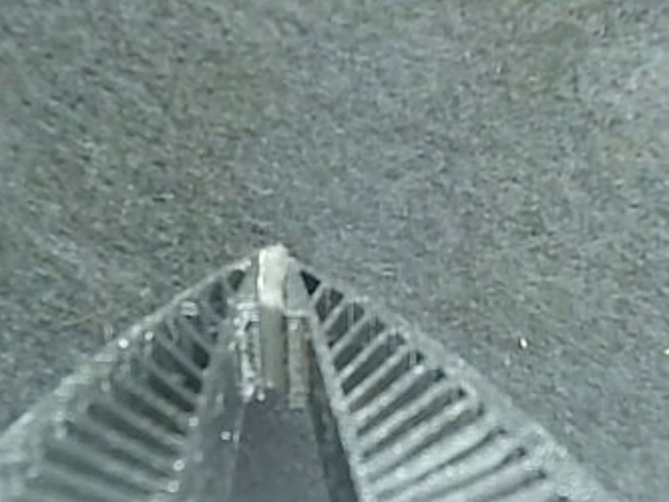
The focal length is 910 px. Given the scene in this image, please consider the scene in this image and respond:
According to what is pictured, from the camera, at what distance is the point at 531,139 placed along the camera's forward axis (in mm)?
127

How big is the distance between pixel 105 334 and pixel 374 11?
5.9 centimetres

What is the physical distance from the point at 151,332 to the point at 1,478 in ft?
0.09

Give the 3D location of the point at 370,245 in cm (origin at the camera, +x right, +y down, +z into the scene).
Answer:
(0.5, -0.1, 12.9)

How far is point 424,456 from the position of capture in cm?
9.4

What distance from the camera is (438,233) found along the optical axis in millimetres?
128

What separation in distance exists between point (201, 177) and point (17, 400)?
40mm

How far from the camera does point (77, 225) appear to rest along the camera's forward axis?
127mm

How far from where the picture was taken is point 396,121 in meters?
0.13

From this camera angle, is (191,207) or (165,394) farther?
(191,207)

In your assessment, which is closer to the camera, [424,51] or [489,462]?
[489,462]

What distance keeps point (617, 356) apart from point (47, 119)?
0.285ft

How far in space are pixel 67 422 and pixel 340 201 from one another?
4.8cm

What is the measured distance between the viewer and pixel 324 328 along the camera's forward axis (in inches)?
4.49

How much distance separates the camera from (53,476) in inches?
3.57

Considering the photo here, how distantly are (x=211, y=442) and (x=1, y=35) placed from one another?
0.06 metres

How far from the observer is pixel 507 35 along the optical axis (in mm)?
125

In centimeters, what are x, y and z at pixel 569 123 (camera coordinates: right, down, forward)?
(3.3, -1.8, 12.7)

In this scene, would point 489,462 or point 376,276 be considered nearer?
point 489,462

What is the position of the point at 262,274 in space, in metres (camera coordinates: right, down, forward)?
(-0.010, 0.003, 0.125)

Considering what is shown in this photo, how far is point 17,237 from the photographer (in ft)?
0.42
